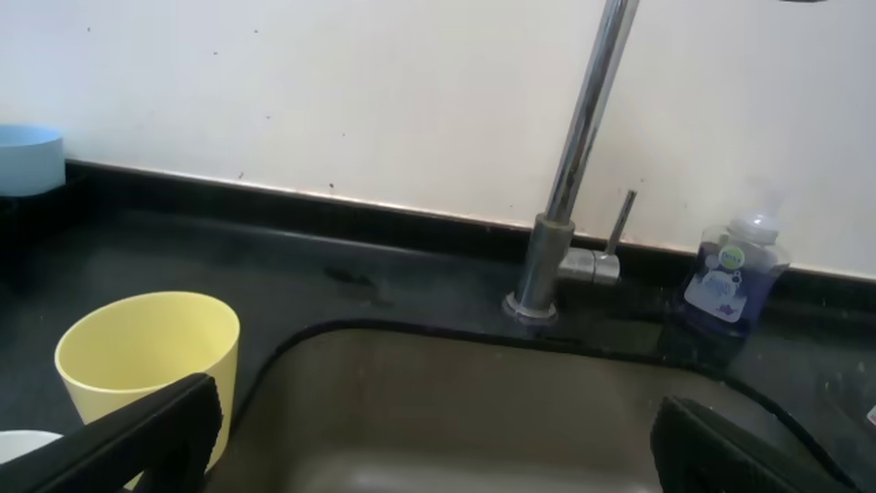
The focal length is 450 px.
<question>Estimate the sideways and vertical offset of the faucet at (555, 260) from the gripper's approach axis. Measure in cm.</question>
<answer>10.2 centimeters to the right, 12.4 centimeters down</answer>
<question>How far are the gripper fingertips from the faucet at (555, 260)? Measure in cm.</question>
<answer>about 32.7 centimeters</answer>
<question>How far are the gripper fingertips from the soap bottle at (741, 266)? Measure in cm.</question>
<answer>about 44.4 centimeters</answer>
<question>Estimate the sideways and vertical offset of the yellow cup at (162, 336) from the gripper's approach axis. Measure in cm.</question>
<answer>15.6 centimeters to the left, 8.3 centimeters down</answer>
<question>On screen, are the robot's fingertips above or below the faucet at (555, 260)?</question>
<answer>below</answer>
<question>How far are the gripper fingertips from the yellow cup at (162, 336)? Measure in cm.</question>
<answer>about 21.6 centimeters</answer>
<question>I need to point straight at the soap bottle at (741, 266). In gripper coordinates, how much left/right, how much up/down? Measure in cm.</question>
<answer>28.8 centimeters to the right, 14.0 centimeters down</answer>
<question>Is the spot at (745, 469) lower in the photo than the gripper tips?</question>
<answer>yes</answer>
